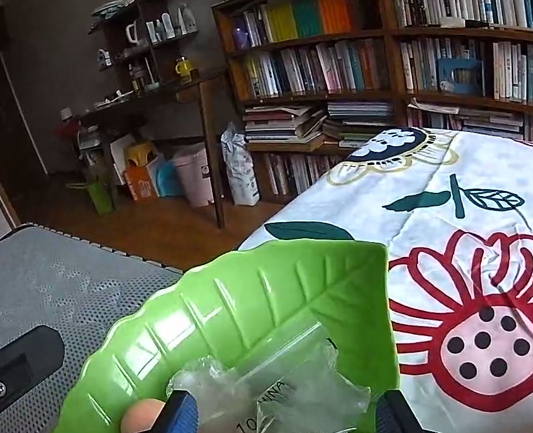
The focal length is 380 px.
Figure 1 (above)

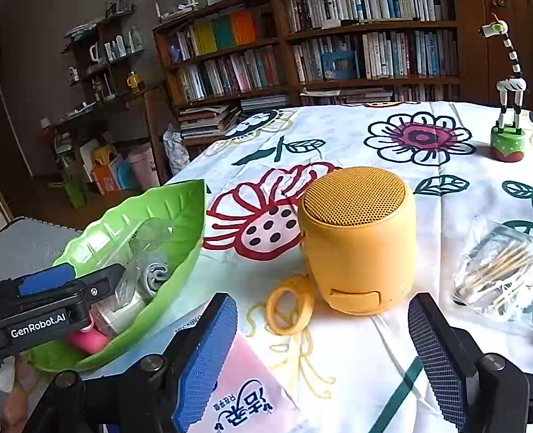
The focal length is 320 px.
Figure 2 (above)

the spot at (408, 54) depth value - 1.18 m
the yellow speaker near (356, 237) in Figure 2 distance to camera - 0.16 m
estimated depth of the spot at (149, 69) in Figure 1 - 2.17 m
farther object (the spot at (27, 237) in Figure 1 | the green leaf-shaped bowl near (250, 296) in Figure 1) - the spot at (27, 237) in Figure 1
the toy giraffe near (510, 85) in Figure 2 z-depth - 0.25 m
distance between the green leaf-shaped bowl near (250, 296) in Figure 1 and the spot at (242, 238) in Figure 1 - 1.54 m
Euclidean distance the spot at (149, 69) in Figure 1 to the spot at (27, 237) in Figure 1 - 1.21 m
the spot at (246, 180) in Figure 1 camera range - 2.00 m
